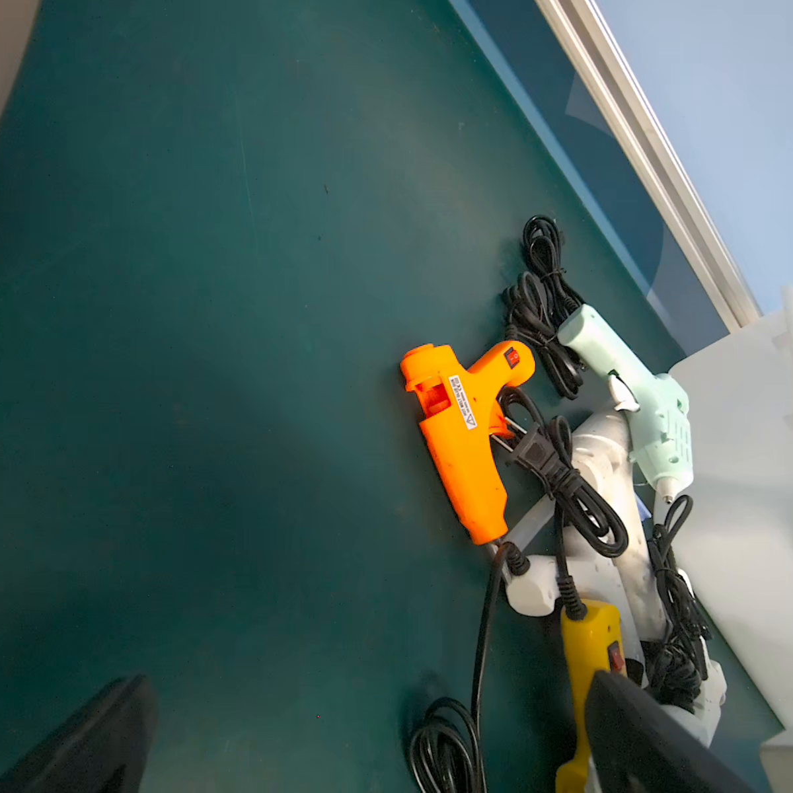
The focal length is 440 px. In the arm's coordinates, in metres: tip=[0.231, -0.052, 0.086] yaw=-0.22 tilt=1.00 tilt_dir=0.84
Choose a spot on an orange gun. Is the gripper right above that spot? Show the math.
Orange gun: pixel (456, 392)
Going straight down, the gripper lands at: (245, 643)
Gap right in the image ≈ 0.087 m
Gap up in the image ≈ 0.100 m
Image right, in the arm's axes = (cos(yaw), sin(yaw)) = (cos(-0.22), sin(-0.22)) = (0.976, -0.218)
Image up, in the arm's axes = (-sin(yaw), cos(yaw)) = (0.218, 0.976)
Move = gap right × image right + gap up × image up = 0.087 × (0.976, -0.218) + 0.100 × (0.218, 0.976) = (0.107, 0.079) m
New position = tip + move = (0.231, -0.052) + (0.107, 0.079) = (0.338, 0.027) m
Distance to move = √(0.107² + 0.079²) = 0.133 m
Lined up (within 0.02 m)? 0.133 ≥ 0.02, so no
